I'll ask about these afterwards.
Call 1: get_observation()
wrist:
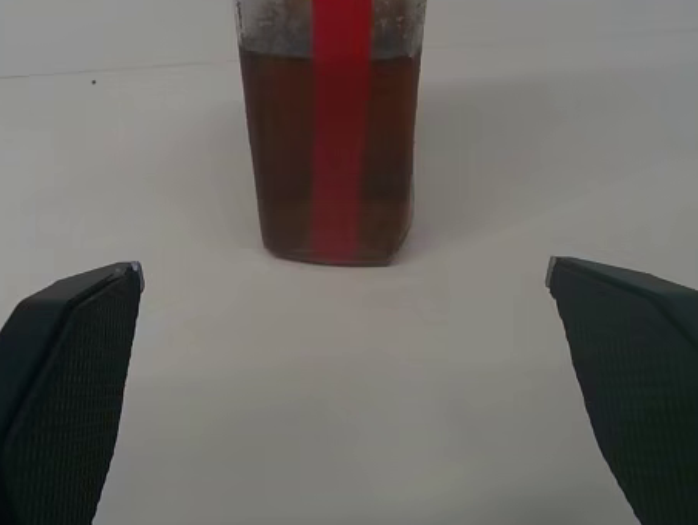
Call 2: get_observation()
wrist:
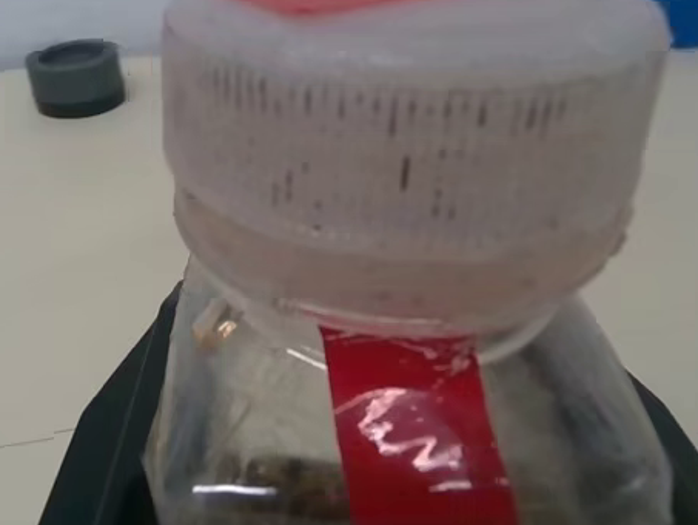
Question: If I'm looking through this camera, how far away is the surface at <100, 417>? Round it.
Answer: ~7 centimeters

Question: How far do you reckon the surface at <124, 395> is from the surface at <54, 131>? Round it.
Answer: ~39 centimeters

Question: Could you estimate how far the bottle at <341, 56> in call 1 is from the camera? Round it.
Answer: ~15 centimeters

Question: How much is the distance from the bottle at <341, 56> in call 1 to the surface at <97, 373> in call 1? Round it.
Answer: ~10 centimeters

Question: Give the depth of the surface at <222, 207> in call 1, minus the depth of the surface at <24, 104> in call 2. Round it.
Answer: -24 centimeters

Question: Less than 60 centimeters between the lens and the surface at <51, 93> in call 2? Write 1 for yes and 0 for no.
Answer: 1

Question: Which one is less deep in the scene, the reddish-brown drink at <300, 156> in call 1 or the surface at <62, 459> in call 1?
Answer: The surface at <62, 459> in call 1

